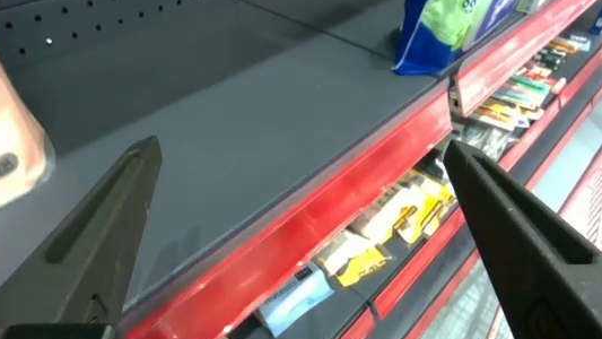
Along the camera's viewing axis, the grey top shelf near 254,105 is 0.31 meters out.
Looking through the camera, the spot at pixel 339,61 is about 0.36 meters away.
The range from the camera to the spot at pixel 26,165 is 0.22 meters.
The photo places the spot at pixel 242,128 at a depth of 0.29 meters.
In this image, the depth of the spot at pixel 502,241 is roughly 0.10 meters.
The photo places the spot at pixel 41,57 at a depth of 0.36 meters.
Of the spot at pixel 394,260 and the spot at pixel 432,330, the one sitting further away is the spot at pixel 432,330.
